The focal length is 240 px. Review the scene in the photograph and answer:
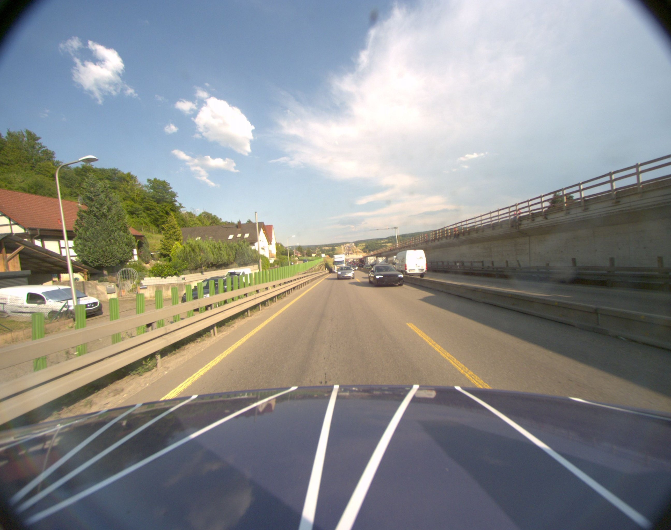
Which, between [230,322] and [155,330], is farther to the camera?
[230,322]

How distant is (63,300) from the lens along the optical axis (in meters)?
12.1

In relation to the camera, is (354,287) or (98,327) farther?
(354,287)

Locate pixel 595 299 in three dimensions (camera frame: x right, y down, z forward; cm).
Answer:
(951, 119, 867)

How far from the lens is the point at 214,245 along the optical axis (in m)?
22.9

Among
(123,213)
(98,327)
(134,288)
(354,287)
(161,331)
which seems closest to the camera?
(161,331)

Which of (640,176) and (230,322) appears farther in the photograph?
(640,176)

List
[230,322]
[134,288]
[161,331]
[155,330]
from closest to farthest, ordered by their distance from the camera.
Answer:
[155,330]
[161,331]
[230,322]
[134,288]

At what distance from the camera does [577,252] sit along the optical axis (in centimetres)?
1616

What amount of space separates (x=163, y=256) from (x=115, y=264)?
61.7 ft

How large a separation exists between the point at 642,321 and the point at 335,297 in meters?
9.55

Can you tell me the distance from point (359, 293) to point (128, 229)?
1926 cm

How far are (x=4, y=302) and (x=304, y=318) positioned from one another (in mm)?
15943

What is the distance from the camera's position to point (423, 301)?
32.4 feet

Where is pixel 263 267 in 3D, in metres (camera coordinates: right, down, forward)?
(-11.31, -0.09, 36.57)

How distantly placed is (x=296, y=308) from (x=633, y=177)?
1787 cm

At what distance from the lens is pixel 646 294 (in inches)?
370

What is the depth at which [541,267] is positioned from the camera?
17.3 meters

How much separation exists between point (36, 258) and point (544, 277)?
34.9 m

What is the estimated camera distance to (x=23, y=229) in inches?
744

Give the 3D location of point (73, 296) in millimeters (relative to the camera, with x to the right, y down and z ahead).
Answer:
(-14109, 1564, 12630)

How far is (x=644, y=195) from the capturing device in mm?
11654

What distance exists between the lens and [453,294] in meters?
10.5
